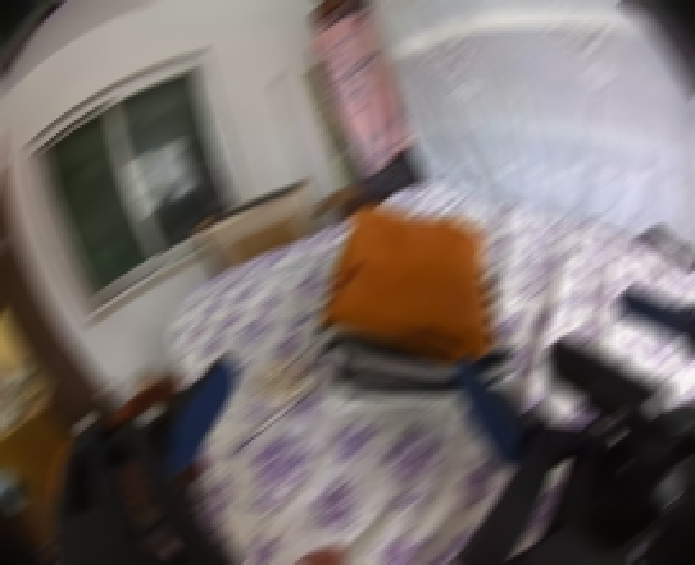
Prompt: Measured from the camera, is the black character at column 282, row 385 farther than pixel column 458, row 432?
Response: yes

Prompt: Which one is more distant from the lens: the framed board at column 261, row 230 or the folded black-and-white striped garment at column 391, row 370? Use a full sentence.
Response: Of the framed board at column 261, row 230 and the folded black-and-white striped garment at column 391, row 370, the more distant from the viewpoint is the framed board.

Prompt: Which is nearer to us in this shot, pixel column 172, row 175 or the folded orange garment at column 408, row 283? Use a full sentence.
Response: In this photo, of pixel column 172, row 175 and the folded orange garment at column 408, row 283, the one closer to the camera is the folded orange garment at column 408, row 283.

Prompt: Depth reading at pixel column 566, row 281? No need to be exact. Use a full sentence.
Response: From the viewpoint of this photo, pixel column 566, row 281 is 15 in away.

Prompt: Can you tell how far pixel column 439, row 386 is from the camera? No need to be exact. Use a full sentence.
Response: The picture puts pixel column 439, row 386 at a depth of 9 in.

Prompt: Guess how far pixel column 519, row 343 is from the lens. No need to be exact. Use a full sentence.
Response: The depth at pixel column 519, row 343 is 13 in.

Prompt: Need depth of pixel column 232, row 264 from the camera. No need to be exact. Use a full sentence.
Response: Relative to the camera, pixel column 232, row 264 sits at a depth of 54 in.

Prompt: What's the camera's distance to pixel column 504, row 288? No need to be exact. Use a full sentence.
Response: Along the camera's viewing axis, pixel column 504, row 288 is 17 in out.

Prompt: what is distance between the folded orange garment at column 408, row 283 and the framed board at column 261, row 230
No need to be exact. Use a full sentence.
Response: The real-world distance between the folded orange garment at column 408, row 283 and the framed board at column 261, row 230 is approximately 52 in.

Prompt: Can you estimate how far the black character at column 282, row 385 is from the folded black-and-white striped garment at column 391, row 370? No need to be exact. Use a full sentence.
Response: The 3D distance between the folded black-and-white striped garment at column 391, row 370 and the black character at column 282, row 385 comes to 8 in.

